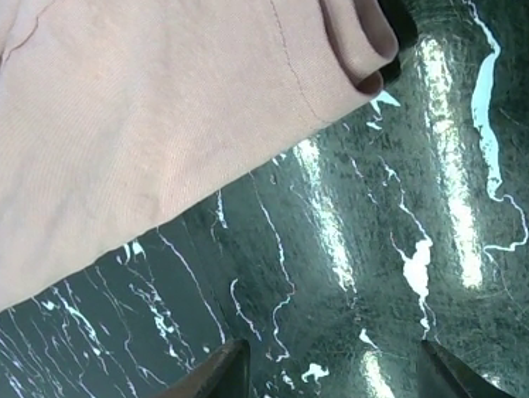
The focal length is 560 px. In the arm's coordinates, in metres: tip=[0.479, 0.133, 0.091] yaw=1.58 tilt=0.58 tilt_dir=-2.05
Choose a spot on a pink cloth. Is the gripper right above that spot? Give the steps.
Pink cloth: at (82, 81)
Spot straight below the gripper: (440, 221)
Offset right in the image ≈ -0.164 m
Offset up in the image ≈ 0.035 m
Image right, in the arm's axes = (cos(yaw), sin(yaw)) = (cos(1.58), sin(1.58)) = (-0.009, 1.000)
Image up, in the arm's axes = (-sin(yaw), cos(yaw)) = (-1.000, -0.009)
Move = offset right × image right + offset up × image up = -0.164 × (-0.009, 1.000) + 0.035 × (-1.000, -0.009) = (-0.034, -0.164) m
Goal = tip + move = (0.479, 0.133) + (-0.034, -0.164) = (0.445, -0.031) m
Distance to move = √((-0.034)² + (-0.164)²) = 0.167 m
Lined up (within 0.02 m)? 0.167 ≥ 0.02, so no
